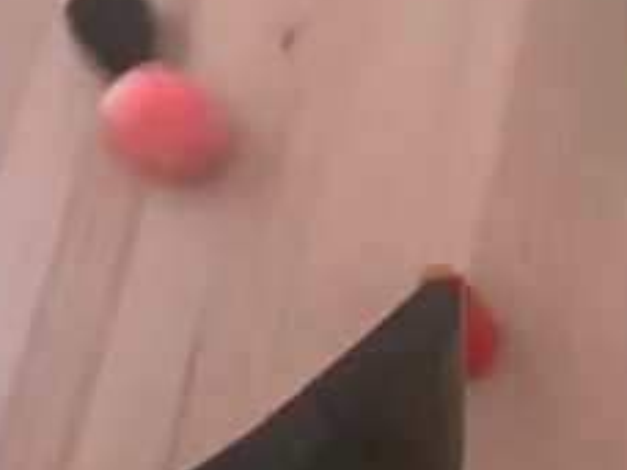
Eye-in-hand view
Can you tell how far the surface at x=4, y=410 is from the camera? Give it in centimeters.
25.5
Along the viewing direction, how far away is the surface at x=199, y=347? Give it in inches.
9.5
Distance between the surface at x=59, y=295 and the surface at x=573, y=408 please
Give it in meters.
0.140
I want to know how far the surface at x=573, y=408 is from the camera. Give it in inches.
8.2
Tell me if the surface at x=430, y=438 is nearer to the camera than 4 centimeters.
no
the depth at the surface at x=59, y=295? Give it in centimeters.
25.8
